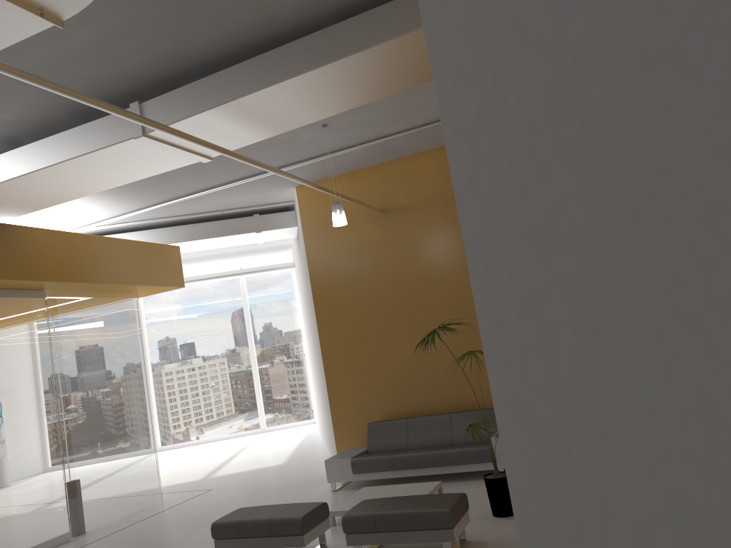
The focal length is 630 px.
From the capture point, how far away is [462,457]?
7.75m

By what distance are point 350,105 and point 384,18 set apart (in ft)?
3.84

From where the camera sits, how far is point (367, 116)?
7.51 metres

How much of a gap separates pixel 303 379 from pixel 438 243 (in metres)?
9.56

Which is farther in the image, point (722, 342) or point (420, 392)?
point (420, 392)

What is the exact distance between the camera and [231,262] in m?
16.1

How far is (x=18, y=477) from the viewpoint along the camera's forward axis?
766 cm

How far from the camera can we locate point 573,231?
117 cm

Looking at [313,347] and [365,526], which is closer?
[365,526]

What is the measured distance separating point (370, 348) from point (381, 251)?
4.78 ft

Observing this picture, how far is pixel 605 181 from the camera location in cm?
104

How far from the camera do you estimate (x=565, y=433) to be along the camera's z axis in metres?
1.34

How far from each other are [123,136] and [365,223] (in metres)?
4.43

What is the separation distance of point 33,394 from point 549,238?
27.4 feet

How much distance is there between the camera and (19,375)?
7.94 metres

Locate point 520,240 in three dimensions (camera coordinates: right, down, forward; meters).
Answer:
(0.35, -0.08, 1.43)

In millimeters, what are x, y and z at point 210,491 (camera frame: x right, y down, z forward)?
(-2432, 3421, 9964)

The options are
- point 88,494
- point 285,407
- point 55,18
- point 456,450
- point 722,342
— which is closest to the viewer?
point 722,342

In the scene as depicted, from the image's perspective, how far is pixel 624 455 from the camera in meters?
1.11

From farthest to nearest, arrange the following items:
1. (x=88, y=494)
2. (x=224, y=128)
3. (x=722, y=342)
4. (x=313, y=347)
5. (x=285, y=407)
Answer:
(x=285, y=407) → (x=313, y=347) → (x=88, y=494) → (x=224, y=128) → (x=722, y=342)

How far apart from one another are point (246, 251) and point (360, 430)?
673 cm

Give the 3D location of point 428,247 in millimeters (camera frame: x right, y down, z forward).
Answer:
(915, -378, 9174)
